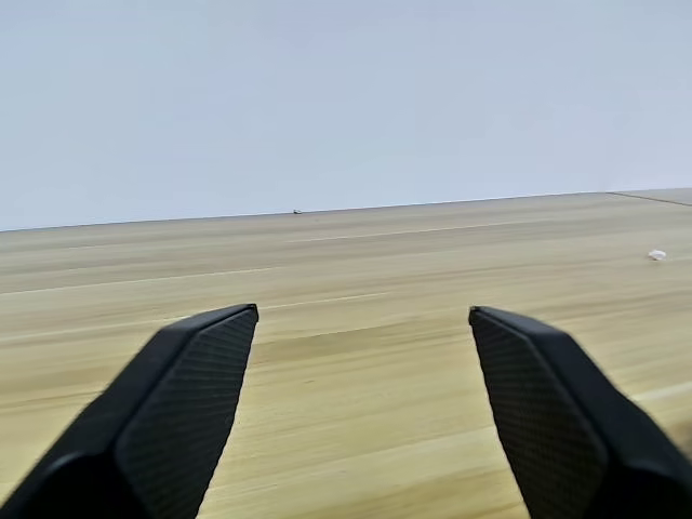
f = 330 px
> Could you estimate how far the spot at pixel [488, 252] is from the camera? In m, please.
0.483 m
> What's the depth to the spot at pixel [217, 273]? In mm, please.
420 mm
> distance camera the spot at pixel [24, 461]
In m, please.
0.182 m
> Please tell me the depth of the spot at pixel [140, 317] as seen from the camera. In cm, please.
32.3 cm
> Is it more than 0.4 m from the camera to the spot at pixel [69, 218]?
yep
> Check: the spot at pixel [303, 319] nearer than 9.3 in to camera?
nope
